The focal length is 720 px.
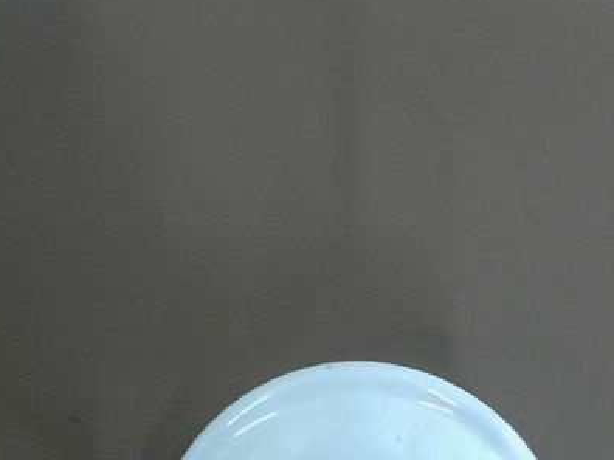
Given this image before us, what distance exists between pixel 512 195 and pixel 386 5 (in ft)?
0.207

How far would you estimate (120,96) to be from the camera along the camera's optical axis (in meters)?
0.204

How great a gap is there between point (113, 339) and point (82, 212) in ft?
0.120

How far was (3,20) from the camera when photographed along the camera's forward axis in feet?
0.679

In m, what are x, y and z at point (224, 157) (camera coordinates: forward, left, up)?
(0.202, 0.023, 0.020)

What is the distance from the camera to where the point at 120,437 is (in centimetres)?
20.1

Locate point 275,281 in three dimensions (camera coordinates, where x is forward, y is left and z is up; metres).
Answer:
(0.200, 0.009, -0.014)

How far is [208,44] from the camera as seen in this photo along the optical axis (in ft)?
0.665

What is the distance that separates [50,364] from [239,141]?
0.268 ft

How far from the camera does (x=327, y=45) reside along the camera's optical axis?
201 mm

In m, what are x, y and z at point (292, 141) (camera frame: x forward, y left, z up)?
(0.201, 0.004, 0.025)

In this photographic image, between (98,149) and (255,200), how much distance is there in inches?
1.83

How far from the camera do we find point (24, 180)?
0.674ft

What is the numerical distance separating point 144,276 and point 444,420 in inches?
3.57

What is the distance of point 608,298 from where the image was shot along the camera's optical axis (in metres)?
0.194

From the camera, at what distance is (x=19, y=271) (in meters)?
0.205

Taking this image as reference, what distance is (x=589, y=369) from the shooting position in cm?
19.4

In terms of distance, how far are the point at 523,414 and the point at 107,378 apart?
115 millimetres
